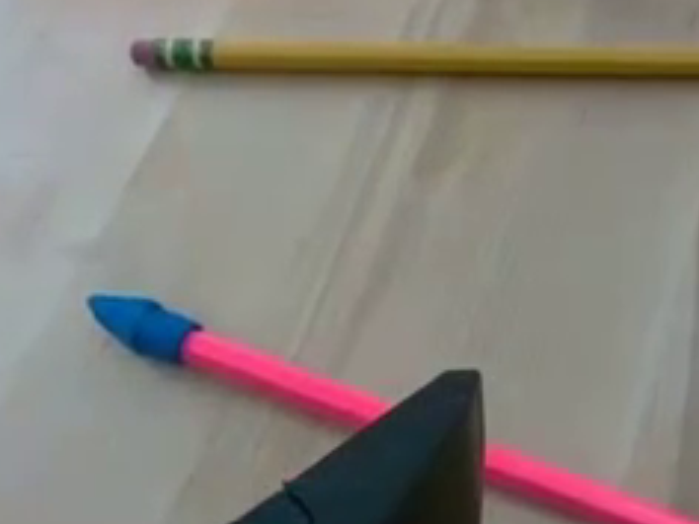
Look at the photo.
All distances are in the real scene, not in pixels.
Please compute the straight-line distance between point x=537, y=182 and point x=392, y=190. Answer: 3.5 centimeters
What is the depth value of point x=537, y=182? Answer: 23.0 centimeters
Range to point x=392, y=190? Answer: 23.6 centimeters
